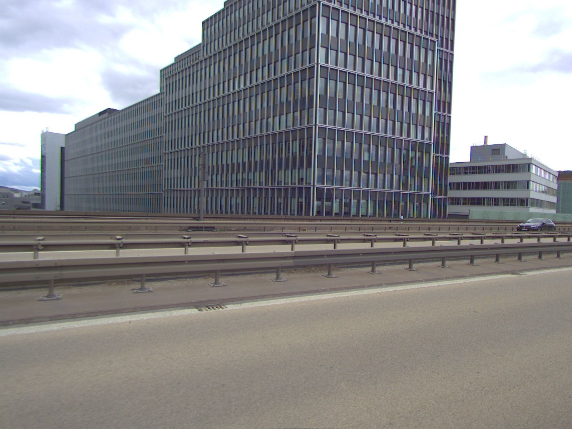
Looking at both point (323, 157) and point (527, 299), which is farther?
point (323, 157)

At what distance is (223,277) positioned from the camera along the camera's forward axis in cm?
733

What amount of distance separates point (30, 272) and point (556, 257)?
15.1 m

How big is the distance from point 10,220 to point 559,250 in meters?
24.2

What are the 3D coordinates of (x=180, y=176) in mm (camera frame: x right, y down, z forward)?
(-22960, -7995, 78144)

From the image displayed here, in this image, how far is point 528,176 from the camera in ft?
250

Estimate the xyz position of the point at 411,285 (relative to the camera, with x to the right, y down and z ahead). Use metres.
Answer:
(2.71, 1.46, 7.46)

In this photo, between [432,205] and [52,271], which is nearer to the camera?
[52,271]

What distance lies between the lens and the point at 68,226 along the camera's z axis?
18.3m

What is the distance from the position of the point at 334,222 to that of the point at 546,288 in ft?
59.8

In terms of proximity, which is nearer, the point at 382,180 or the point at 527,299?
the point at 527,299

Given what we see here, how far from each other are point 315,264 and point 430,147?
5838 cm

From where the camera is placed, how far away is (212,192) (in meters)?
69.1

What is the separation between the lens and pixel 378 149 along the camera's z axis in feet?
182

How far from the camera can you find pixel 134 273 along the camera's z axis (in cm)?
626

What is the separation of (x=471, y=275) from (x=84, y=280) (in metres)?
8.71

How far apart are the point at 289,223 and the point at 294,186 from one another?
93.0 feet

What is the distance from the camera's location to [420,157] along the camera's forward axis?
195ft

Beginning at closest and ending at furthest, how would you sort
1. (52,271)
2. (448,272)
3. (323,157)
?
(52,271) < (448,272) < (323,157)

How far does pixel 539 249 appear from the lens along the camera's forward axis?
13.7 metres

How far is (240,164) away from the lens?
6325 cm

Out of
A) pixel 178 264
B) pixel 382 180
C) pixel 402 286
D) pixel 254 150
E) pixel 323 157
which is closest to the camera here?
pixel 178 264

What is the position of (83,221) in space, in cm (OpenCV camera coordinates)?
(-1018, 33, 1827)
